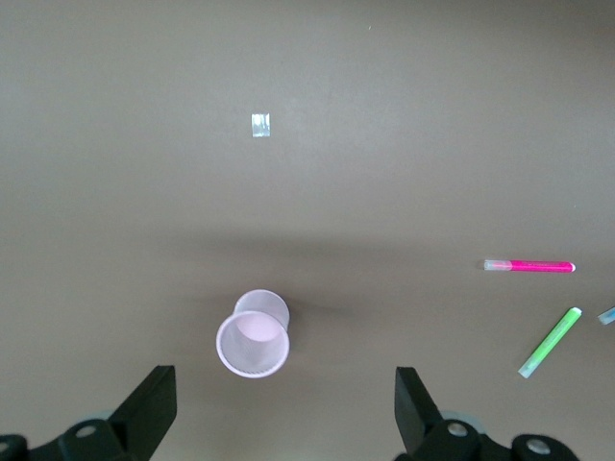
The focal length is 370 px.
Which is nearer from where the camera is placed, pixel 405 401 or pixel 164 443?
pixel 405 401

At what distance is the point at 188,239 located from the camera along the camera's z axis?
1.774ft

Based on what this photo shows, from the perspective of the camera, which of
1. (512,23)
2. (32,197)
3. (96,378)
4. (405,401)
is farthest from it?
(96,378)

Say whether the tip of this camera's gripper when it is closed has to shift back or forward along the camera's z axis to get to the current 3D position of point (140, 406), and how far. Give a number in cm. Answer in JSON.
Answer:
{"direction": "back", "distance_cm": 4.5}

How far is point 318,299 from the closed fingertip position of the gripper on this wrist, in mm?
394

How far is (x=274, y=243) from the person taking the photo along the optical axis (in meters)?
0.541

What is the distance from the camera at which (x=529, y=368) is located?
566 mm

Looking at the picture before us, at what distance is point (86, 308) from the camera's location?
1.835 feet

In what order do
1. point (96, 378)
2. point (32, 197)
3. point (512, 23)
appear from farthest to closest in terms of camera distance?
point (96, 378) > point (32, 197) > point (512, 23)

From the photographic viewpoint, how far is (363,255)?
54.5cm

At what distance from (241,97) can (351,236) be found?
24.6 cm

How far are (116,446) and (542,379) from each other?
2.157 ft

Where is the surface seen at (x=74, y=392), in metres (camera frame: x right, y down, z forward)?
(-0.373, 0.250, 0.584)

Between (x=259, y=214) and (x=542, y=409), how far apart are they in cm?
54.0

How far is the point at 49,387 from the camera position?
582mm

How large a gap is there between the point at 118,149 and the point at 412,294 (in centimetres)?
47.1

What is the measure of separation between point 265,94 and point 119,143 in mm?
215

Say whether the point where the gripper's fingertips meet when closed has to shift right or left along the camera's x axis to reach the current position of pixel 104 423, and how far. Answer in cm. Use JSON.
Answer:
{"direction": "left", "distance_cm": 4.9}

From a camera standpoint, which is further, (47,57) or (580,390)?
(580,390)

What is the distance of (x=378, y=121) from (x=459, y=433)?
0.464 m

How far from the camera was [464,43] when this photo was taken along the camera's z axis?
49.4cm

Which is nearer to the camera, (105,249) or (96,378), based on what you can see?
(105,249)

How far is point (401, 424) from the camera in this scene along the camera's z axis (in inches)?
5.49

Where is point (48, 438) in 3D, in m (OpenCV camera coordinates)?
(-0.423, 0.329, 0.598)

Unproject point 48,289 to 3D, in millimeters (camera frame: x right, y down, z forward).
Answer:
(-393, 82, 554)

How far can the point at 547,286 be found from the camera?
1.810 ft

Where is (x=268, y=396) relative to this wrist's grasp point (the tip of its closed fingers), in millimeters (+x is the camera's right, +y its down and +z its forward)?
(-56, 192, 420)
